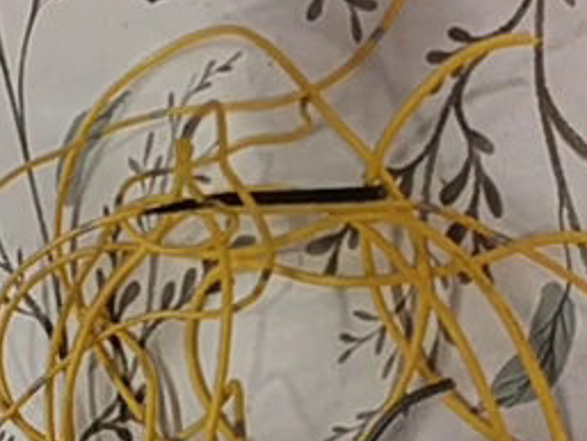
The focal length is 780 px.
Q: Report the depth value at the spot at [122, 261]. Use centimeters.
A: 15.9cm.
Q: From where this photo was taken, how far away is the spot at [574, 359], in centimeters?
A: 12.4cm or so.
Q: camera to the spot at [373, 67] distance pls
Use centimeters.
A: Depth: 14.3cm.
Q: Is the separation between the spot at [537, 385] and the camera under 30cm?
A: yes
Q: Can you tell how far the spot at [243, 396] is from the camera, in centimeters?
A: It's about 14.8cm away.
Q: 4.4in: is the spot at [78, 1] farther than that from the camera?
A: yes
